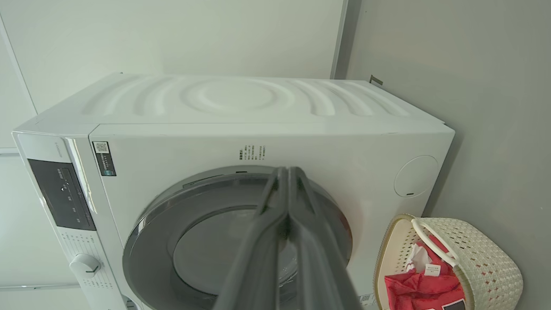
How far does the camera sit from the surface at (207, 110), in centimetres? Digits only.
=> 50.1
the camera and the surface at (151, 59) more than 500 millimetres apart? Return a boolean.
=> true
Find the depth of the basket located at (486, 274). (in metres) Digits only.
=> 0.383
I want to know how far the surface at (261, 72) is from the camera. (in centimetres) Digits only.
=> 96.0
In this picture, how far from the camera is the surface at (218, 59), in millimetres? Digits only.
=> 924
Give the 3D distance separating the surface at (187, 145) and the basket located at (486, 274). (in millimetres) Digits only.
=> 511
